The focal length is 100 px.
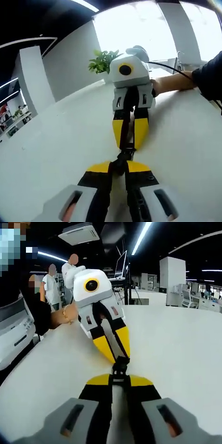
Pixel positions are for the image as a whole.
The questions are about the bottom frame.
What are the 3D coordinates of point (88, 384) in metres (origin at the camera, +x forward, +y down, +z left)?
(0.091, 0.051, 0.023)

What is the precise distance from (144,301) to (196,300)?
191.2 cm

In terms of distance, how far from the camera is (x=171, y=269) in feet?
10.59

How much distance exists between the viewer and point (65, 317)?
359 millimetres

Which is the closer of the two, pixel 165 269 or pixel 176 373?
pixel 176 373

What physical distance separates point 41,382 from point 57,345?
119 mm

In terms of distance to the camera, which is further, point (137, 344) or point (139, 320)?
point (139, 320)

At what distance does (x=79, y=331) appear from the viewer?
30.0cm

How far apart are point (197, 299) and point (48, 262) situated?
5837mm

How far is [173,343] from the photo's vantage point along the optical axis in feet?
0.67

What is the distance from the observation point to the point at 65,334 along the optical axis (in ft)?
0.95

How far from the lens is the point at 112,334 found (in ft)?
0.88

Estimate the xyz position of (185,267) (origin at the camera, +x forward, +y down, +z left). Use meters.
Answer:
(2.994, -3.087, -3.355)

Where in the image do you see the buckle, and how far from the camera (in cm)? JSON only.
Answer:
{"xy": [120, 366], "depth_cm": 14.3}

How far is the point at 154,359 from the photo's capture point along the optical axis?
166 mm

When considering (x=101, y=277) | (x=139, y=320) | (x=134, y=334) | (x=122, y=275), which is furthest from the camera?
(x=122, y=275)

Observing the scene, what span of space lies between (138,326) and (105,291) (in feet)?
0.61

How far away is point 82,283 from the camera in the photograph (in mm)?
147
